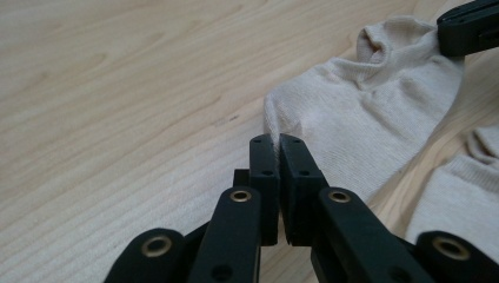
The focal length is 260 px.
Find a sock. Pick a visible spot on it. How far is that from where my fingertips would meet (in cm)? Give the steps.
Where the fingertips would meet: at (271, 158), depth ~ 11.4 cm
Sock: at (364, 107), depth ~ 16.4 cm
Forward = object depth - fingertip depth = 16.4 - 11.4 = 5.0 cm
Right of the fingertips ~ 6.4 cm
Down from the fingertips ~ -2.9 cm
Total distance = sqrt(forward**2 + right**2 + down**2) = sqrt(5.0**2 + 6.4**2 + (-2.9)**2) = 8.6 cm
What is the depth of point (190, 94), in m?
0.179
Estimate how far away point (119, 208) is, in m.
0.131
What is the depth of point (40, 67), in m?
0.191
